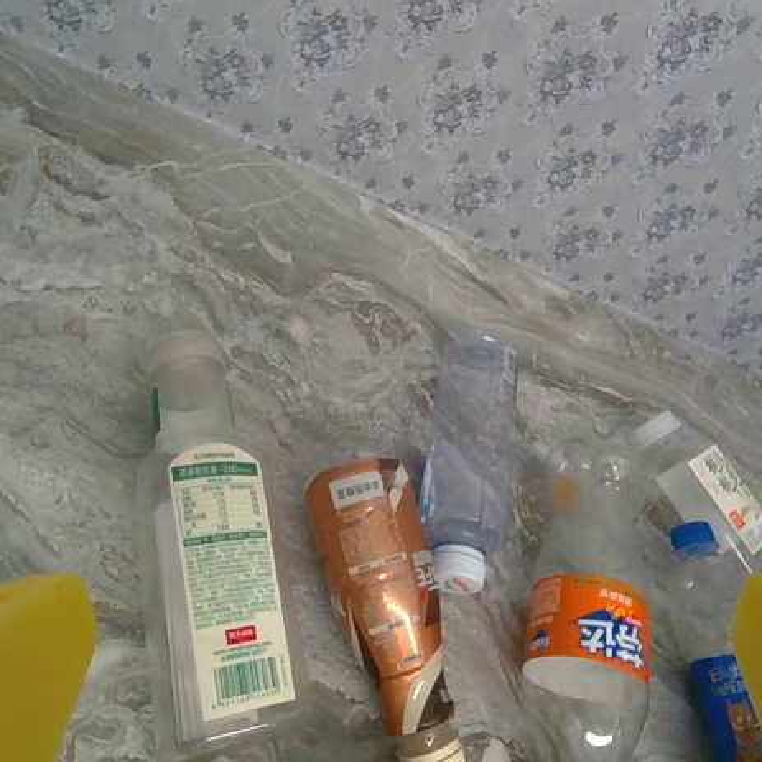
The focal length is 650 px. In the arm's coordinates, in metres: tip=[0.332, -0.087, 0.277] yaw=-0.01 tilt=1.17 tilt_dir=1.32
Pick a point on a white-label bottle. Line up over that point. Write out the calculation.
White-label bottle: at (223, 565)
Where the gripper would land: below the image
Error right in the image ≈ 0.012 m
Error up in the image ≈ 0.074 m
Image right, in the arm's axes = (cos(yaw), sin(yaw)) = (cos(-0.01), sin(-0.01)) = (1.000, -0.010)
Image up, in the arm's axes = (-sin(yaw), cos(yaw)) = (0.010, 1.000)
Move = error right × image right + error up × image up = 0.012 × (1.000, -0.010) + 0.074 × (0.010, 1.000) = (0.013, 0.074) m
Target = tip + move = (0.332, -0.087) + (0.013, 0.074) = (0.345, -0.013) m
Length of the move = √(0.013² + 0.074²) = 0.075 m
Lined up already (within 0.02 m)? 0.075 ≥ 0.02, so no
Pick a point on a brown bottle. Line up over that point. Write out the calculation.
Brown bottle: at (371, 565)
Where the gripper would land: below the image
Error right in the image ≈ 0.087 m
Error up in the image ≈ 0.091 m
Image right, in the arm's axes = (cos(yaw), sin(yaw)) = (cos(-0.01), sin(-0.01)) = (1.000, -0.010)
Image up, in the arm's axes = (-sin(yaw), cos(yaw)) = (0.010, 1.000)
Move = error right × image right + error up × image up = 0.087 × (1.000, -0.010) + 0.091 × (0.010, 1.000) = (0.088, 0.090) m
Target = tip + move = (0.332, -0.087) + (0.088, 0.090) = (0.420, 0.003) m
Length of the move = √(0.088² + 0.090²) = 0.126 m
Lined up already (within 0.02 m)? 0.126 ≥ 0.02, so no
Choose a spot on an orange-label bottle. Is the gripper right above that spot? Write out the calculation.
Orange-label bottle: at (590, 629)
Where the gripper would land: below the image
Error right in the image ≈ 0.217 m
Error up in the image ≈ 0.075 m
Image right, in the arm's axes = (cos(yaw), sin(yaw)) = (cos(-0.01), sin(-0.01)) = (1.000, -0.010)
Image up, in the arm's axes = (-sin(yaw), cos(yaw)) = (0.010, 1.000)
Move = error right × image right + error up × image up = 0.217 × (1.000, -0.010) + 0.075 × (0.010, 1.000) = (0.218, 0.073) m
Target = tip + move = (0.332, -0.087) + (0.218, 0.073) = (0.550, -0.014) m
Length of the move = √(0.218² + 0.073²) = 0.230 m
Lined up (within 0.02 m)? 0.230 ≥ 0.02, so no
